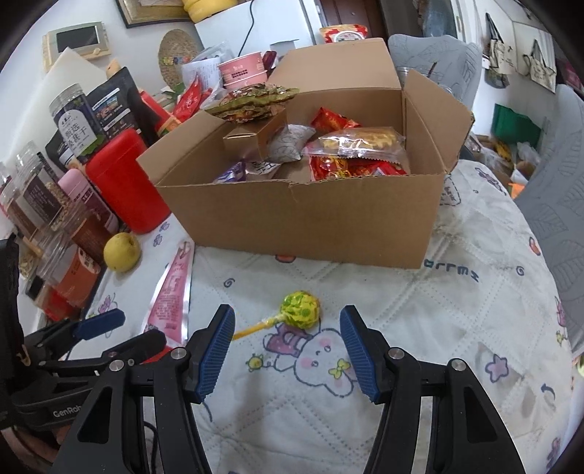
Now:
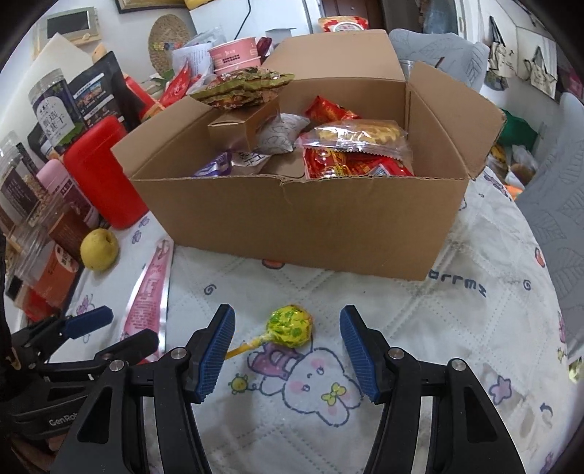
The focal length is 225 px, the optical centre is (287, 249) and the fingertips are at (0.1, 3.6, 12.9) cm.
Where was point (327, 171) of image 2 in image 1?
[331, 176]
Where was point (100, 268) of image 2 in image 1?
[122, 269]
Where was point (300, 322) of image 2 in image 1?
[308, 304]
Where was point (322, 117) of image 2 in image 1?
[326, 127]
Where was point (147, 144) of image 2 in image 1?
[169, 155]
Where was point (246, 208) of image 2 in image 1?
[261, 208]
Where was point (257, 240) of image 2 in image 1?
[271, 236]
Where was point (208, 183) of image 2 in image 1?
[225, 188]
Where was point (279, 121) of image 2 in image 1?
[287, 132]
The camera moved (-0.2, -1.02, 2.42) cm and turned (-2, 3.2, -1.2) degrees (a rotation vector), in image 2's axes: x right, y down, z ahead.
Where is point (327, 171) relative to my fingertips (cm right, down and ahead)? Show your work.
Match in image 1: (331, 176)
Lens distortion: small
Without the rotation = (331, 176) rotated by (2, -3.2, 1.2) degrees = (320, 169)
Parallax in x = 320 - 327 = -7 px, too small to triangulate
Depth ≈ 18.3 cm
Right of the camera ≈ 3.4 cm
Down from the camera ≈ -6.6 cm
Offset = (right, down, depth) - fingertips = (3.4, -6.6, 18.3) - (0.1, 3.6, 12.9) = (3.3, -10.2, 5.4) cm
Is that point where the fingertips would close? no
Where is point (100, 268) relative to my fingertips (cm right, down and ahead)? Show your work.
Match in image 1: (122, 269)
Lens distortion: too large to triangulate
Depth ≈ 20.9 cm
Right of the camera ≈ -23.5 cm
Down from the camera ≈ 2.5 cm
Offset = (right, down, depth) - fingertips = (-23.5, 2.5, 20.9) - (0.1, 3.6, 12.9) = (-23.6, -1.1, 8.0) cm
Is that point where the fingertips would close? no
